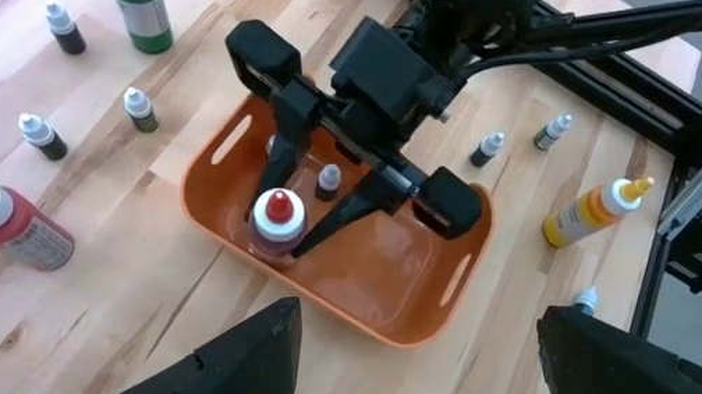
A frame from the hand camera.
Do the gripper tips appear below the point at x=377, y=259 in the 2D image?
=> yes
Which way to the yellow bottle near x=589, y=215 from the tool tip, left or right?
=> right
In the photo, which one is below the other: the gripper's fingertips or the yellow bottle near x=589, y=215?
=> the gripper's fingertips
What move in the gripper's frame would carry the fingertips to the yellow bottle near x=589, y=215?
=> right 0.165 m / down 0.055 m / forward 0.273 m
